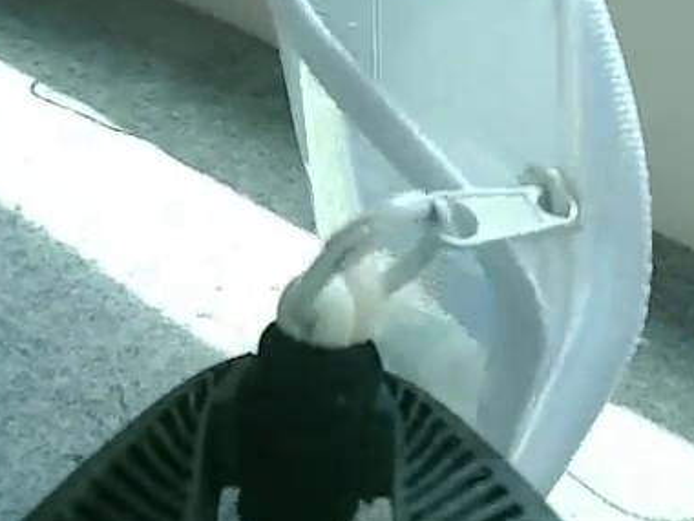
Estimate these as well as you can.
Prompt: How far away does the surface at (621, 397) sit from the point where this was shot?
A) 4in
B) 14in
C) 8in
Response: B)

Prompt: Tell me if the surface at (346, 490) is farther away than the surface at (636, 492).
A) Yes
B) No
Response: B)

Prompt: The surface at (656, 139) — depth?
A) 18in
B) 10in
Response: A)

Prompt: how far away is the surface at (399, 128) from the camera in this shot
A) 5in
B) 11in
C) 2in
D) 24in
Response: A)

